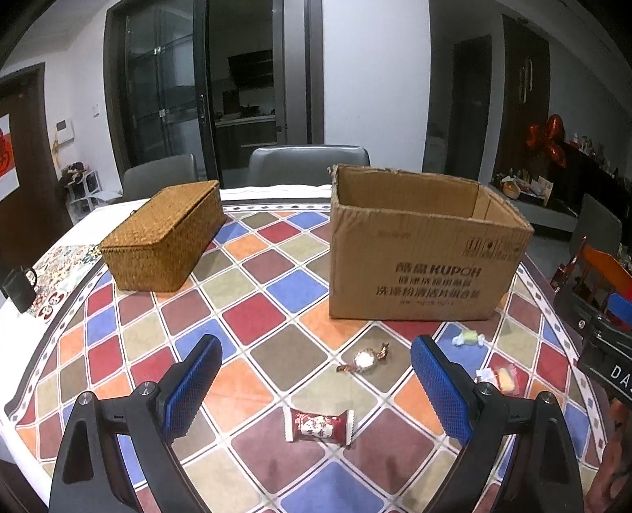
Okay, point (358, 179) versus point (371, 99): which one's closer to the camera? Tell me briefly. Point (358, 179) is in front.
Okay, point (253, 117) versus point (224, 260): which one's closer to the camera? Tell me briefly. Point (224, 260) is in front.
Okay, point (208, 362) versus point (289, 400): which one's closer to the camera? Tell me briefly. Point (208, 362) is in front.
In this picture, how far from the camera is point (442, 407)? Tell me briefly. Maybe 70 millimeters.
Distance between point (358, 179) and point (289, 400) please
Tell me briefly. I get 287 millimeters.
